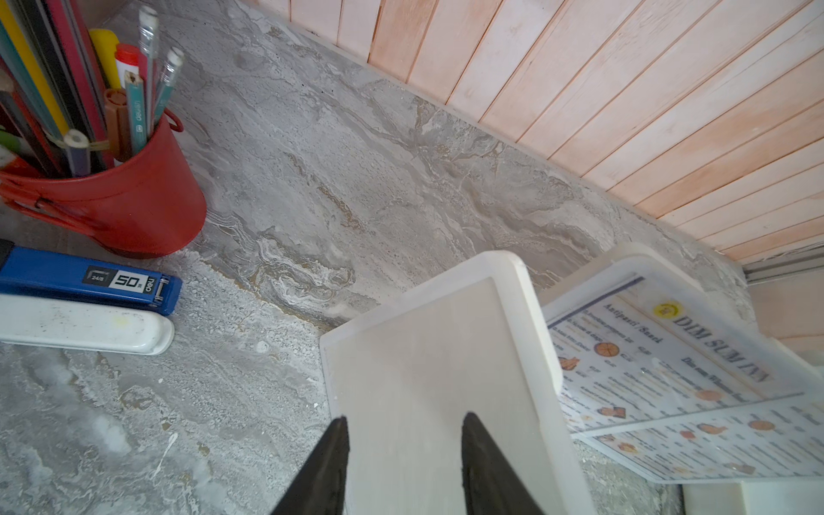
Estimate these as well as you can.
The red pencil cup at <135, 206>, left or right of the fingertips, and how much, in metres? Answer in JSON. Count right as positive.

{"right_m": -0.184}

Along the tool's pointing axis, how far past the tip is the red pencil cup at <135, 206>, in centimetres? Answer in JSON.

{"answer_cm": 13.1}

